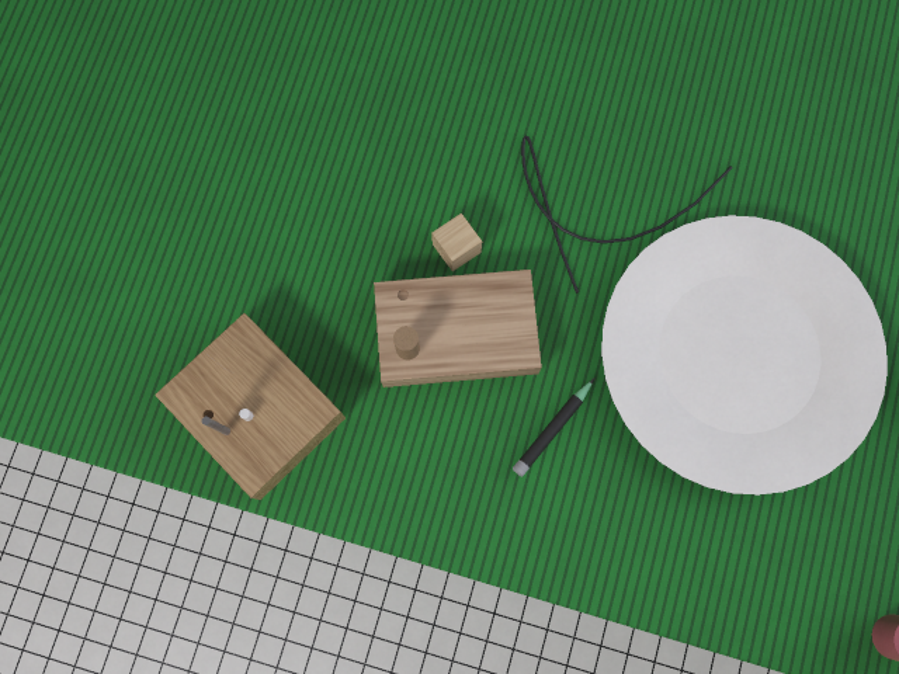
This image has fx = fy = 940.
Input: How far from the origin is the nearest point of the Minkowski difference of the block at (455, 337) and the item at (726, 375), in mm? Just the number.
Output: 53
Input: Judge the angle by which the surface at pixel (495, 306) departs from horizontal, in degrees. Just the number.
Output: 0
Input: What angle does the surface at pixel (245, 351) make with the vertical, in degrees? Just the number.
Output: 90
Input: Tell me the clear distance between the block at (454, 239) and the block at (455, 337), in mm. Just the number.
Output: 12
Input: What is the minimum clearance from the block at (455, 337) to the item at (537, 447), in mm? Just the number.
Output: 33
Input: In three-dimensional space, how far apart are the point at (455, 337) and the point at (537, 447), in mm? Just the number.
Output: 111
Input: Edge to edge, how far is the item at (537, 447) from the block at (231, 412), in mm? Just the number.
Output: 144
